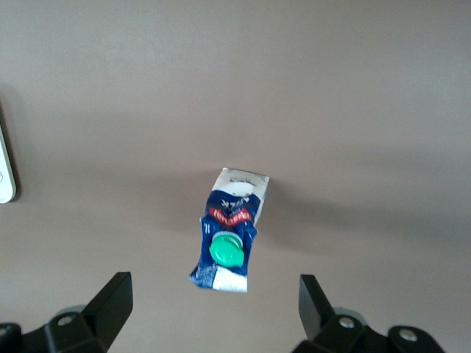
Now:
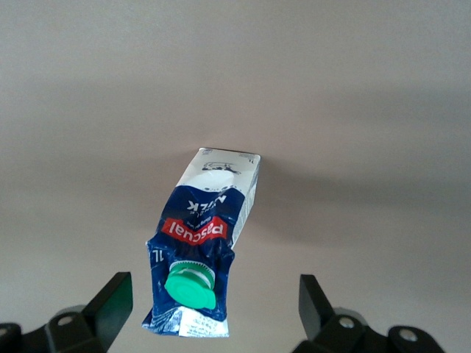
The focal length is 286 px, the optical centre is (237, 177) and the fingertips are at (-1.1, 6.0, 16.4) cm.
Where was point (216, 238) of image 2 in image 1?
[245, 221]
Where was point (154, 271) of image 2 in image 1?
[204, 238]
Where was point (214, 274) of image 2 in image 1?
[242, 243]
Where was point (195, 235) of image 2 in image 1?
[228, 220]
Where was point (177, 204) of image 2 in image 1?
[215, 200]
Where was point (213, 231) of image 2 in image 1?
[242, 216]
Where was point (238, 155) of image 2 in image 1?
[253, 175]
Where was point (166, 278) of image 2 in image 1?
[211, 243]
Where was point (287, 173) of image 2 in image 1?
[289, 193]
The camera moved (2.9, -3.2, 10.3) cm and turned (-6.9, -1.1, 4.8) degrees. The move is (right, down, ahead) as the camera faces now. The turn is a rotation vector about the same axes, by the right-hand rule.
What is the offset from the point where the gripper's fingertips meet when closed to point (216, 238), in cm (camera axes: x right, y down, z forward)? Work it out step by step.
Same point in image 1: (245, 221)
Lens distortion: small
With the camera's turn undone = (245, 221) rotated by (6.9, 1.1, -4.8) degrees = (253, 185)
Parallax in y = 185 − 238 = -53 px
Pixels from centre = 185 − 177 = 8 px
Depth = (focal length × move down − pixels from centre × move ahead) ÷ parallax = (286 × (-3.2) − 8 × 10.3) ÷ (-53) = (-915.2 − 82.4) ÷ (-53) = -997.6 ÷ (-53) = 18.8 cm
Right of the camera = (x − centre x) × depth ÷ focal length = (216 − 237) × 18.8 ÷ 286 = -1.4 cm
Down from the camera = (y − centre y) × depth ÷ focal length = (238 − 177) × 18.8 ÷ 286 = 4.0 cm
Offset = (right, down, depth) − fingertips = (-1.4, 4.0, 18.8) − (-1.1, 6.0, 16.4) = (-0.3, -2.0, 2.4) cm
Would the fingertips close on that exact spot? no
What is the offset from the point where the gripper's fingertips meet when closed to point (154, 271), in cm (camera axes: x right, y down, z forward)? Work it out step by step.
Same point in image 1: (204, 238)
Lens distortion: small
With the camera's turn undone = (204, 238) rotated by (6.9, 1.1, -4.8) degrees = (214, 205)
Parallax in y = 205 − 271 = -66 px
Pixels from centre = 205 − 177 = 28 px
Depth = (focal length × move down − pixels from centre × move ahead) ÷ parallax = (286 × (-3.2) − 28 × 10.3) ÷ (-66) = (-915.2 − 288.4) ÷ (-66) = -1203.6 ÷ (-66) = 18.2 cm
Right of the camera = (x − centre x) × depth ÷ focal length = (154 − 237) × 18.2 ÷ 286 = -5.3 cm
Down from the camera = (y − centre y) × depth ÷ focal length = (271 − 177) × 18.2 ÷ 286 = 6.0 cm
Offset = (right, down, depth) − fingertips = (-5.3, 6.0, 18.2) − (-1.1, 6.0, 16.4) = (-4.2, 0.0, 1.8) cm
Would the fingertips close on that exact spot? no
